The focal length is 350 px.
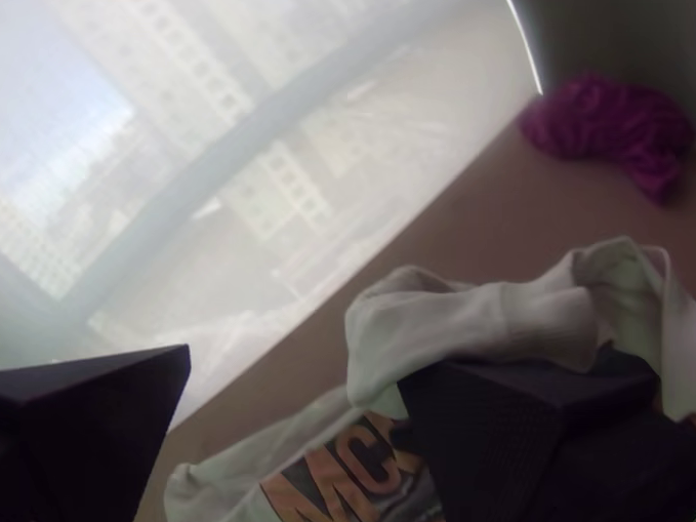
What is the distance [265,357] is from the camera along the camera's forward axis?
0.45m

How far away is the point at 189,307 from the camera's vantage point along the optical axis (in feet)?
2.09

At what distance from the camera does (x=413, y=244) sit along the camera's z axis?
1.505ft

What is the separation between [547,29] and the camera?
74.8 cm

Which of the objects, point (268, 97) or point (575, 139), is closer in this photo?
point (575, 139)

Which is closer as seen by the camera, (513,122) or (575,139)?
(575,139)

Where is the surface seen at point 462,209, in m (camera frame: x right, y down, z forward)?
(0.155, -0.068, 0.453)

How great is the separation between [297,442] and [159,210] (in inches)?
17.44

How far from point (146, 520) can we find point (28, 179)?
0.57m

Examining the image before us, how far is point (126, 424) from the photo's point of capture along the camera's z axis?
63mm

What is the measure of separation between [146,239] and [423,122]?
1.962ft

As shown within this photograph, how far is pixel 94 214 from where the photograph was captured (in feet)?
1.59

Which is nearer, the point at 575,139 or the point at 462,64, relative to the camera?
the point at 575,139

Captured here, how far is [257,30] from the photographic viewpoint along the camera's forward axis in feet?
1.62

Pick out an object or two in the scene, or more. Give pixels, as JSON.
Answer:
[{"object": "shirt", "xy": [488, 321]}]

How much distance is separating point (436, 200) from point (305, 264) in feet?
1.05

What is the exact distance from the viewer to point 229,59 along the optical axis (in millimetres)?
497

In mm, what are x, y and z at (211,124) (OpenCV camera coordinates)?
(-221, -231, 529)
